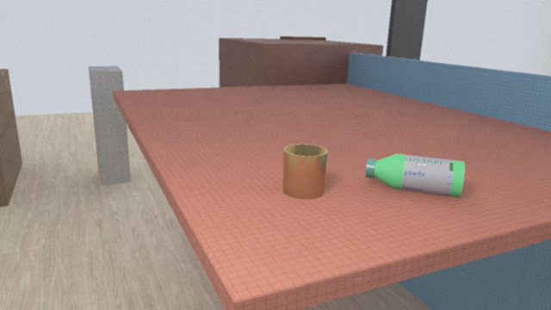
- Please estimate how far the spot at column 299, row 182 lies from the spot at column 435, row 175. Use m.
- 0.198 meters.
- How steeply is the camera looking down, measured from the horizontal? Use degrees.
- 17 deg.
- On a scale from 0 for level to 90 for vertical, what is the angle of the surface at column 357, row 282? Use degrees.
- 90 deg.
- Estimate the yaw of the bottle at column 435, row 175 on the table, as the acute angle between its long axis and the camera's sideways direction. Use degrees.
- 18 deg.
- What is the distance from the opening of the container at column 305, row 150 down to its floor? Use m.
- 0.056 meters.
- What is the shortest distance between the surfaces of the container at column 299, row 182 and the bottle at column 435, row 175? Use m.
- 0.068 meters.
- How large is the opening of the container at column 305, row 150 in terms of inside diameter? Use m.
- 0.060 meters.
